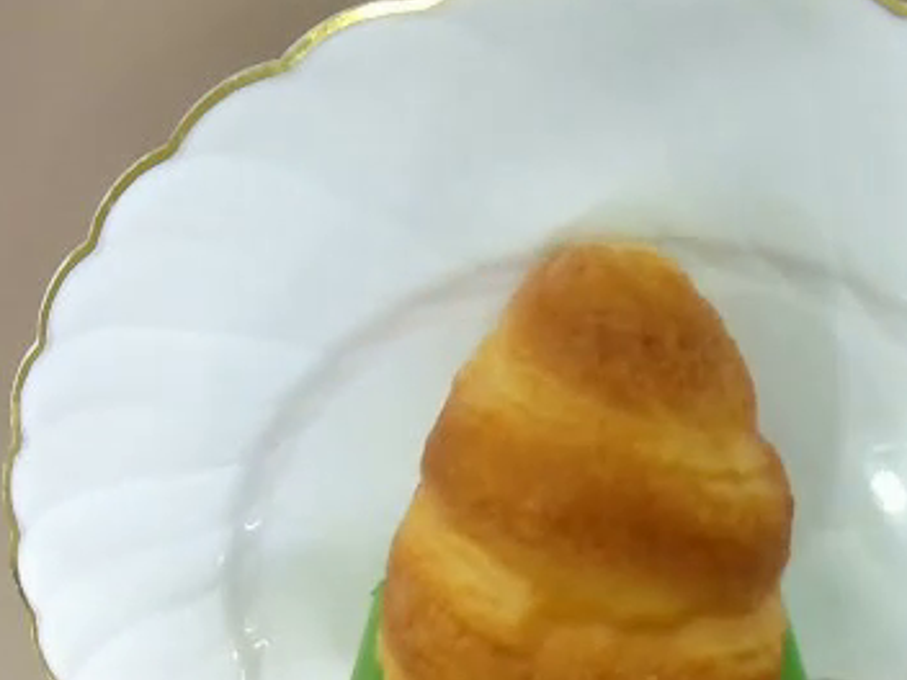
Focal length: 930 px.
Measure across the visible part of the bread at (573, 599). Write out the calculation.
Physical span ≈ 4.9 cm
Opposite edges: (382, 587), (783, 613)
Apparent span = √((783 - 382)² + (613 - 587)²) = 402 px
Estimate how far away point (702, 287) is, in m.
0.119
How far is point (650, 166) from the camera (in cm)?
11.1
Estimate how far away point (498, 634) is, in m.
0.100
